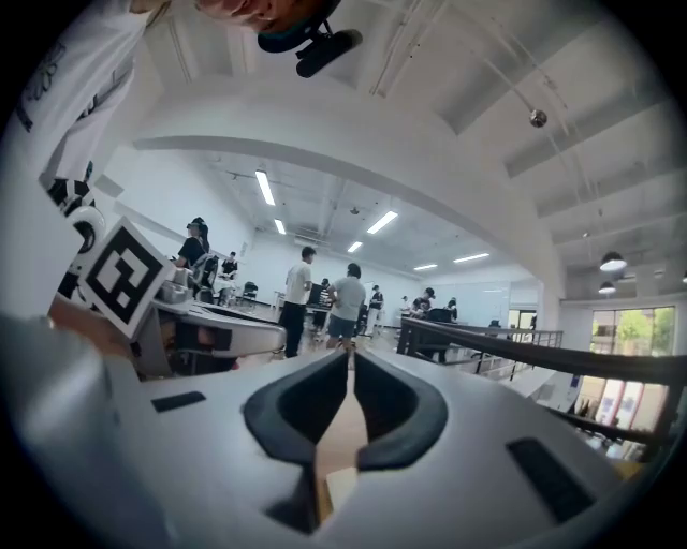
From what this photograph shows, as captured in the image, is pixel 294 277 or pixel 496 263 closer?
pixel 294 277

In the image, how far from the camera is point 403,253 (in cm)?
580.3

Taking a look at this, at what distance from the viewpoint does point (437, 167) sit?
139.7 centimetres

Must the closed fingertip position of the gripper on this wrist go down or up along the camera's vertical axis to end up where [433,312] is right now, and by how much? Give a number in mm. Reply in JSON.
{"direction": "down", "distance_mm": 438}

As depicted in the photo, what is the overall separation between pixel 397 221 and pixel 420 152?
113.73 inches

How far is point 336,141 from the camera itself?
3.813 feet

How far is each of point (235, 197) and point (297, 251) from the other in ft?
8.317

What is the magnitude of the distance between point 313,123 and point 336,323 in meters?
2.322

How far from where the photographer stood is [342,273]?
219.36 inches

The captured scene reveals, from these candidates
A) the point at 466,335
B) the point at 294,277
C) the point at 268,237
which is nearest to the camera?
the point at 466,335

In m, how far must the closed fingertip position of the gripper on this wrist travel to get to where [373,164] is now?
1.476

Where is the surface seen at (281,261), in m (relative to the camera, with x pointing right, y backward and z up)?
(-2.170, -5.196, 0.262)

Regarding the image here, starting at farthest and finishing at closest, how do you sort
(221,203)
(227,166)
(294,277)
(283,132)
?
(221,203) → (227,166) → (294,277) → (283,132)

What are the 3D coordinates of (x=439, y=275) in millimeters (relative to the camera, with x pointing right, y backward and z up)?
(3411, -5392, -228)

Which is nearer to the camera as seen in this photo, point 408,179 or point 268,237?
point 408,179

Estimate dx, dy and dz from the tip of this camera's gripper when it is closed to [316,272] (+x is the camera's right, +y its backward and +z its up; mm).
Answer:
(-1007, -5254, -84)

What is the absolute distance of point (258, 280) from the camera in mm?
5028

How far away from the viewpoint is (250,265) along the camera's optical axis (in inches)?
196.91

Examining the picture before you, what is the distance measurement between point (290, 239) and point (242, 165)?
2893mm

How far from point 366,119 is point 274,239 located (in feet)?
15.677

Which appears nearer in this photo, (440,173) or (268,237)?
(440,173)

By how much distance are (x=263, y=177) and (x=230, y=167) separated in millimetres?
1206

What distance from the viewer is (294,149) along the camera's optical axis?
1095 mm

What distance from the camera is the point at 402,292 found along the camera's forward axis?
5.707m

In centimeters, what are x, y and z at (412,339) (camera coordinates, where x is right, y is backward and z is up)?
(51.6, -113.6, -54.8)

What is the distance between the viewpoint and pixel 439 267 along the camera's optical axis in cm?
544.8

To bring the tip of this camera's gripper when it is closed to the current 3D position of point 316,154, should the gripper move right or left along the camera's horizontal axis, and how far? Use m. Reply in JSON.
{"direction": "left", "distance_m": 0.236}
